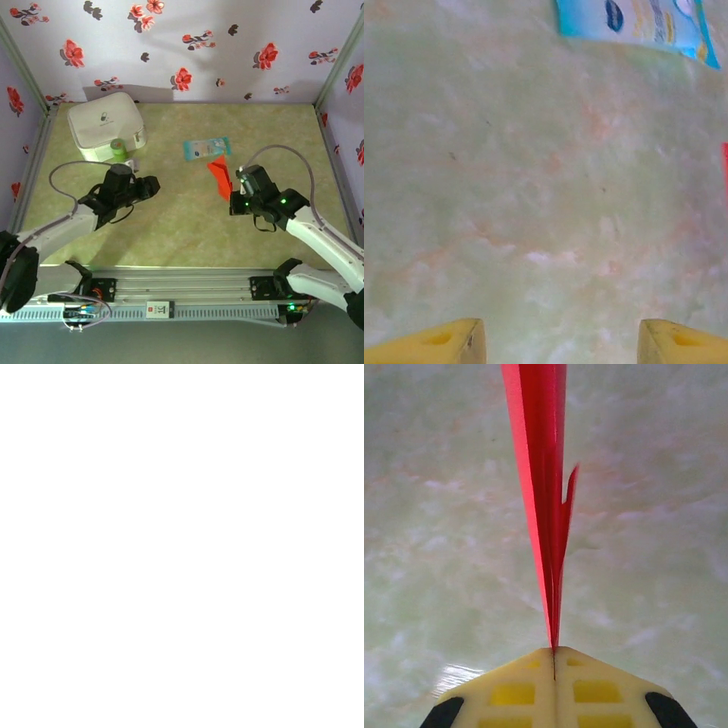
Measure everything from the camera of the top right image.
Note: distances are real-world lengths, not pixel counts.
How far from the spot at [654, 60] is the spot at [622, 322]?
~20.9 cm.
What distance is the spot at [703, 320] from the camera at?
~31.6 cm.
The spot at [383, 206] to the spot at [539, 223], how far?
~8.7 cm.
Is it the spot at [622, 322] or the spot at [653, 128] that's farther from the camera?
The spot at [653, 128].
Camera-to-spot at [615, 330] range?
~25.9 cm.
